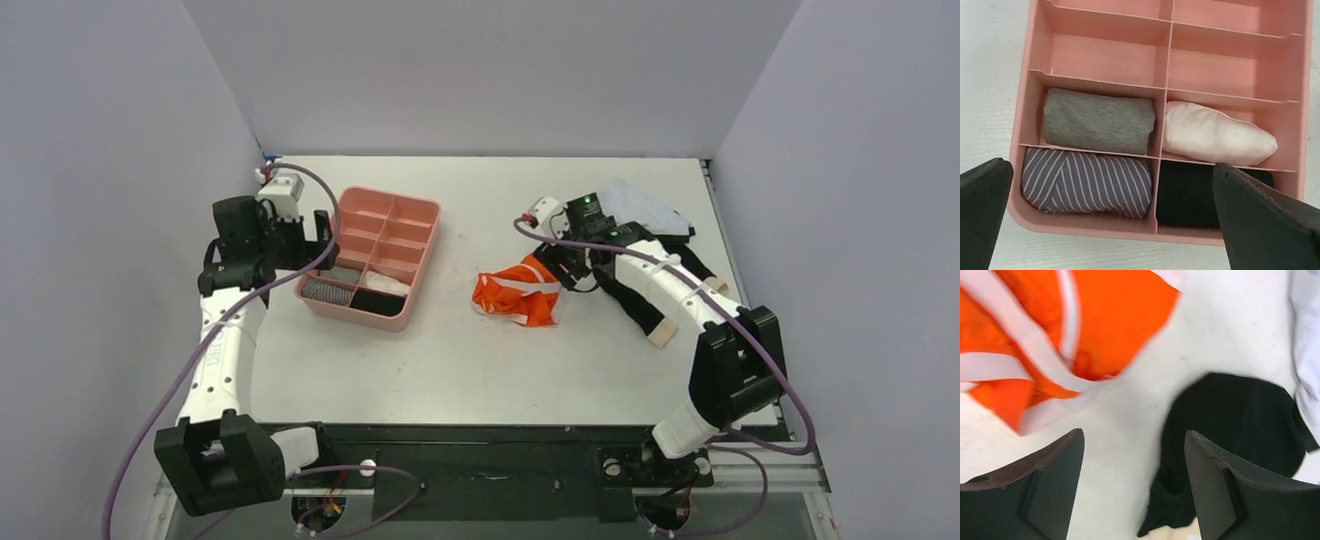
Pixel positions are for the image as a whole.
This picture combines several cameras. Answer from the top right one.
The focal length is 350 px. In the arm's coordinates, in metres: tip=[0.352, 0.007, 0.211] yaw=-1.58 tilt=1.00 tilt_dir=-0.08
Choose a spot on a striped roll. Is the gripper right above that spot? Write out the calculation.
Striped roll: at (1085, 182)
Spot straight below the gripper: (1100, 168)
Offset right in the picture ≈ -0.013 m
Offset up in the picture ≈ -0.012 m
Picture right, in the arm's axes = (cos(yaw), sin(yaw)) = (cos(-1.58), sin(-1.58)) = (-0.009, -1.000)
Picture up, in the arm's axes = (-sin(yaw), cos(yaw)) = (1.000, -0.009)
Move = offset right × picture right + offset up × picture up = -0.013 × (-0.009, -1.000) + (-0.012) × (1.000, -0.009) = (-0.012, 0.013) m
Target = tip + move = (0.352, 0.007) + (-0.012, 0.013) = (0.340, 0.020) m
Length of the move = √((-0.012)² + 0.013²) = 0.018 m
Lined up (within 0.02 m)? 0.018 < 0.02, so yes
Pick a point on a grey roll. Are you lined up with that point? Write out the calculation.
Grey roll: at (1098, 121)
Spot straight below the gripper: (1100, 168)
Offset right in the picture ≈ -0.001 m
Offset up in the picture ≈ 0.041 m
Picture right, in the arm's axes = (cos(yaw), sin(yaw)) = (cos(-1.58), sin(-1.58)) = (-0.009, -1.000)
Picture up, in the arm's axes = (-sin(yaw), cos(yaw)) = (1.000, -0.009)
Move = offset right × picture right + offset up × picture up = -0.001 × (-0.009, -1.000) + 0.041 × (1.000, -0.009) = (0.041, 0.001) m
Target = tip + move = (0.352, 0.007) + (0.041, 0.001) = (0.393, 0.008) m
Length of the move = √(0.041² + 0.001²) = 0.041 m
Lined up (within 0.02 m)? 0.041 ≥ 0.02, so no
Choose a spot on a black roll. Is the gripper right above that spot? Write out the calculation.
Black roll: at (1189, 192)
Spot straight below the gripper: (1100, 168)
Offset right in the picture ≈ 0.073 m
Offset up in the picture ≈ -0.020 m
Picture right, in the arm's axes = (cos(yaw), sin(yaw)) = (cos(-1.58), sin(-1.58)) = (-0.009, -1.000)
Picture up, in the arm's axes = (-sin(yaw), cos(yaw)) = (1.000, -0.009)
Move = offset right × picture right + offset up × picture up = 0.073 × (-0.009, -1.000) + (-0.020) × (1.000, -0.009) = (-0.021, -0.073) m
Target = tip + move = (0.352, 0.007) + (-0.021, -0.073) = (0.331, -0.066) m
Length of the move = √((-0.021)² + (-0.073)²) = 0.076 m
Lined up (within 0.02 m)? 0.076 ≥ 0.02, so no
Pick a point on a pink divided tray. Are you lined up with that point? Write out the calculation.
Pink divided tray: at (1033, 53)
Spot straight below the gripper: (1100, 168)
Offset right in the picture ≈ -0.056 m
Offset up in the picture ≈ 0.091 m
Picture right, in the arm's axes = (cos(yaw), sin(yaw)) = (cos(-1.58), sin(-1.58)) = (-0.009, -1.000)
Picture up, in the arm's axes = (-sin(yaw), cos(yaw)) = (1.000, -0.009)
Move = offset right × picture right + offset up × picture up = -0.056 × (-0.009, -1.000) + 0.091 × (1.000, -0.009) = (0.092, 0.055) m
Target = tip + move = (0.352, 0.007) + (0.092, 0.055) = (0.444, 0.062) m
Length of the move = √(0.092² + 0.055²) = 0.107 m
Lined up (within 0.02 m)? 0.107 ≥ 0.02, so no
